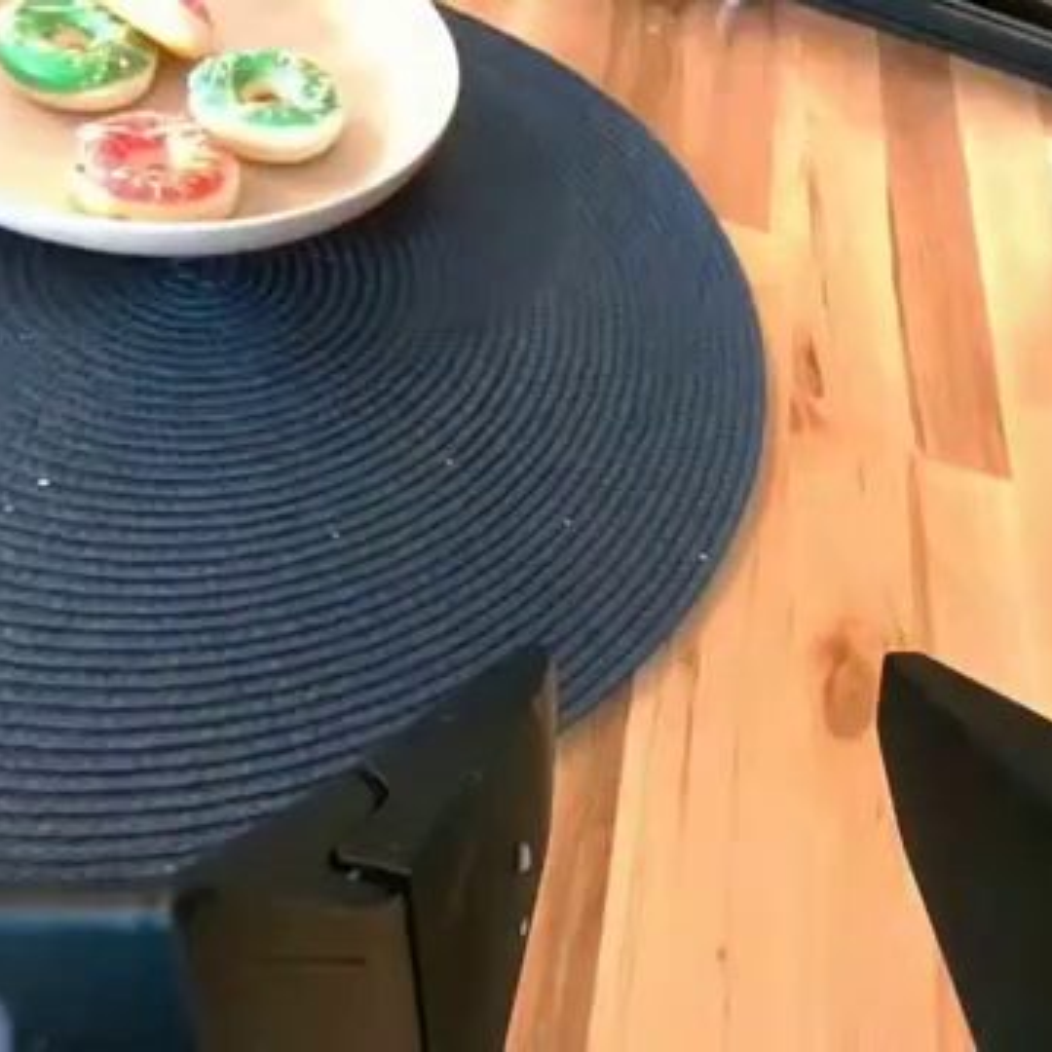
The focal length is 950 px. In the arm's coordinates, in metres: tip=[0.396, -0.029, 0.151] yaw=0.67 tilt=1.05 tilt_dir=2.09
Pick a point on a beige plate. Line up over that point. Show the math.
Beige plate: pixel (390, 118)
Where the gripper would land: (540, 998)
Offset right in the picture ≈ -0.083 m
Offset up in the picture ≈ 0.282 m
Picture right, in the arm's axes = (cos(yaw), sin(yaw)) = (cos(0.67), sin(0.67)) = (0.784, 0.621)
Picture up, in the arm's axes = (-sin(yaw), cos(yaw)) = (-0.621, 0.784)
Move = offset right × picture right + offset up × picture up = -0.083 × (0.784, 0.621) + 0.282 × (-0.621, 0.784) = (-0.240, 0.170) m
Target = tip + move = (0.396, -0.029) + (-0.240, 0.170) = (0.156, 0.141) m
Length of the move = √((-0.240)² + 0.170²) = 0.294 m
Already lined up (within 0.02 m)? 0.294 ≥ 0.02, so no
